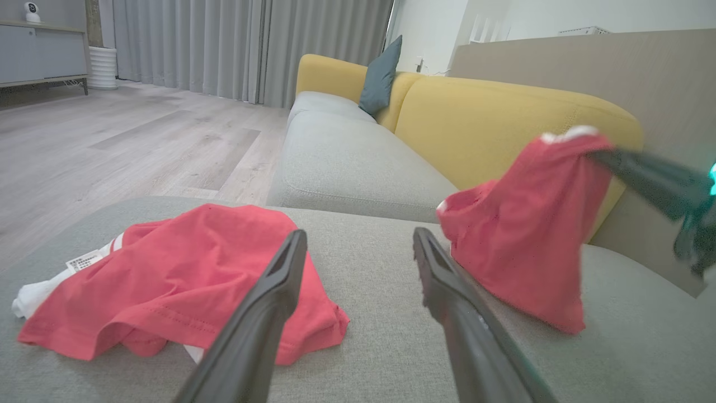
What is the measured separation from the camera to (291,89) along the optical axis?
340.3 cm

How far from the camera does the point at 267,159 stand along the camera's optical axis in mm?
1690

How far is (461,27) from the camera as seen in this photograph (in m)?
1.643

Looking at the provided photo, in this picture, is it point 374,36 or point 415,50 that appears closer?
point 415,50

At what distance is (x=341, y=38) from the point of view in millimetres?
3236

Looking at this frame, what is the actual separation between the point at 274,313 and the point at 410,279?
0.927ft

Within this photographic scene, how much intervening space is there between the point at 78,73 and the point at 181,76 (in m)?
1.207

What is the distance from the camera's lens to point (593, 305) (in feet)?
1.203

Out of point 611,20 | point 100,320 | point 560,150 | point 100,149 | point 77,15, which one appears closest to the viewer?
point 100,320

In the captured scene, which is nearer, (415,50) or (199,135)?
(199,135)

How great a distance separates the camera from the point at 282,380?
0.205 meters

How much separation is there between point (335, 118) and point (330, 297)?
4.036 feet

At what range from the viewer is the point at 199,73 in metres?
3.134

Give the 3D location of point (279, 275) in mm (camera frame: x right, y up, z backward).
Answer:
(-23, -18, -80)

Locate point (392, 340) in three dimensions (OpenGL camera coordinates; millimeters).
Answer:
(31, -118, -255)

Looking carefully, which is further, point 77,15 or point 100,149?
point 77,15

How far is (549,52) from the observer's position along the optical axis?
3.355 feet

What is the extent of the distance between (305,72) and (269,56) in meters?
0.950

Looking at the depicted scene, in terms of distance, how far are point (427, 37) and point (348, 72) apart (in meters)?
0.805

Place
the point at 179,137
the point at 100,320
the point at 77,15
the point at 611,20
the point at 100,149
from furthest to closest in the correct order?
the point at 77,15, the point at 179,137, the point at 100,149, the point at 611,20, the point at 100,320

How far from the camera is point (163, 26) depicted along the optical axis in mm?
2871

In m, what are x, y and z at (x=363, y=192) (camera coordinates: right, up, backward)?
(0.012, 0.052, -0.665)

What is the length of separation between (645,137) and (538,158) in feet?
2.499
